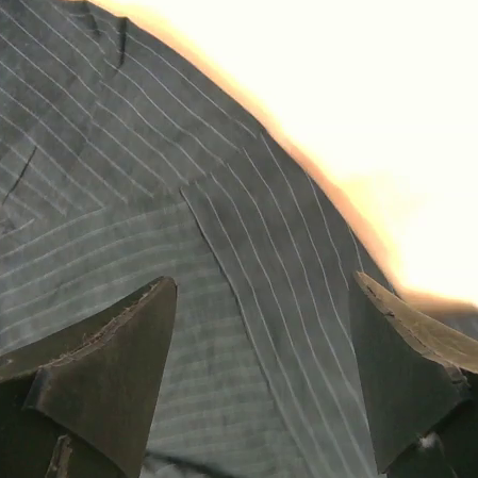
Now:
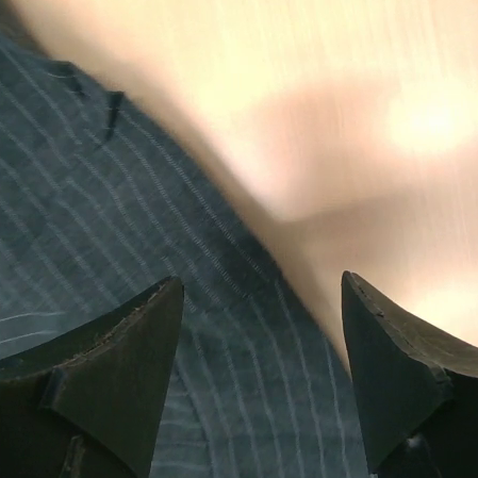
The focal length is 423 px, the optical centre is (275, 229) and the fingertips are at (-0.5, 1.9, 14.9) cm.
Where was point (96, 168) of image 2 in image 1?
[116, 89]
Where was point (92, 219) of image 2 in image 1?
[119, 131]
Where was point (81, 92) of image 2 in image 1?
[97, 30]
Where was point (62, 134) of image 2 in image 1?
[87, 70]
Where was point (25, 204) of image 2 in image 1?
[67, 130]
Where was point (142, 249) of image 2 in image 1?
[160, 143]
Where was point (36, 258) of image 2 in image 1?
[82, 166]
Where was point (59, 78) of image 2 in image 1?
[79, 17]
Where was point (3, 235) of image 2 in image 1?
[54, 155]
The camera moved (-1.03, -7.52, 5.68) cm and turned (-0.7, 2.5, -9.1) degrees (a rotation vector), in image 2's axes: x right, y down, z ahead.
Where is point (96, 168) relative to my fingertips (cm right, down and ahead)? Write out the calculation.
Match in image 1: (116, 89)
Lens distortion: small
Corrected for the turn = (116, 89) rotated by (0.7, -2.5, 9.1) degrees = (119, 55)
Shift in y = 55 - 168 = -113 px
Pixels from centre = 55 - 229 = -174 px
Depth = (focal length · move down - pixels from centre · move ahead) / shift = (423 · (-7.52) - (-174) · 5.68) / (-113) = (-3180.96 - (-988.32)) / (-113) = -2192.64 / (-113) = 19.4 cm
Right of the camera = (x - centre x) · depth / focal length = (96 - 275) · 19.4 / 423 = -8.2 cm
Down from the camera = (y - centre y) · depth / focal length = (168 - 229) · 19.4 / 423 = -2.8 cm
Offset = (right, down, depth) - fingertips = (-8.2, -2.8, 19.4) - (-0.5, 1.9, 14.9) = (-7.7, -4.7, 4.5) cm
Between the fingers? no
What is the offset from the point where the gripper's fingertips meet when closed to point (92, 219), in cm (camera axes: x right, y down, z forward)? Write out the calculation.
Match in image 1: (119, 131)
Lens distortion: small
Corrected for the turn = (119, 131) rotated by (0.7, -2.5, 9.1) degrees = (116, 98)
Shift in y = 98 - 219 = -121 px
Pixels from centre = 98 - 229 = -131 px
Depth = (focal length · move down - pixels from centre · move ahead) / shift = (423 · (-7.52) - (-131) · 5.68) / (-121) = (-3180.96 - (-744.08)) / (-121) = -2436.88 / (-121) = 20.1 cm
Right of the camera = (x - centre x) · depth / focal length = (92 - 275) · 20.1 / 423 = -8.7 cm
Down from the camera = (y - centre y) · depth / focal length = (219 - 229) · 20.1 / 423 = -0.5 cm
Offset = (right, down, depth) - fingertips = (-8.7, -0.5, 20.1) - (-0.5, 1.9, 14.9) = (-8.2, -2.4, 5.2) cm
Between the fingers? no
